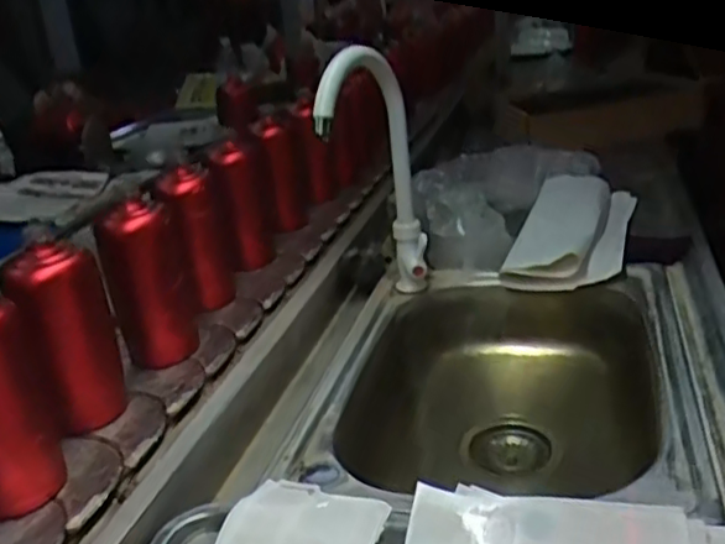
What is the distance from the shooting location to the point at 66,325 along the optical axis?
669mm

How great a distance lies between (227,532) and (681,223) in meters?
0.726

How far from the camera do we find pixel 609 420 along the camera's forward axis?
0.853 m

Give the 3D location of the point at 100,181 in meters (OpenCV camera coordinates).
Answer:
(-0.524, -0.182, 1.501)

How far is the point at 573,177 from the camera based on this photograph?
1.244 metres

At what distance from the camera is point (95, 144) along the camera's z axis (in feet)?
5.130

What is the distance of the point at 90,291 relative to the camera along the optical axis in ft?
2.227

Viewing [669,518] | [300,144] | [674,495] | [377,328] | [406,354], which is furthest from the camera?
[300,144]

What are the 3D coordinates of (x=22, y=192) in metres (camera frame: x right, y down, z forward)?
(-0.680, -0.160, 1.500)

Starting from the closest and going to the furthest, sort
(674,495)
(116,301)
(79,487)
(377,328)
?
(674,495), (79,487), (116,301), (377,328)

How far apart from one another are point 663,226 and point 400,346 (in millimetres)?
398

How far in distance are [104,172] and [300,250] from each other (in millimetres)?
671

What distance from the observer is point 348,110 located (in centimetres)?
114.2

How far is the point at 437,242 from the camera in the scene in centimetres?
103.1

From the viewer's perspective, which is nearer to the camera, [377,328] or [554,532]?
[554,532]

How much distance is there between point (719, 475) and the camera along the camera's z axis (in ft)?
1.906

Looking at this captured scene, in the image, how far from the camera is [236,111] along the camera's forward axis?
136.7 centimetres

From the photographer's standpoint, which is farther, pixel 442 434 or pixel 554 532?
pixel 442 434

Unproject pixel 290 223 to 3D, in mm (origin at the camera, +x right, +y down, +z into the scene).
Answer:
(-108, -73, 1119)

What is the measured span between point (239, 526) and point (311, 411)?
0.178m

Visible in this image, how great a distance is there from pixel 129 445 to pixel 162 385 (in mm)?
100

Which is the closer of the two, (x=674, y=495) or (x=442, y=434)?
(x=674, y=495)

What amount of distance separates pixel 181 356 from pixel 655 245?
685 millimetres
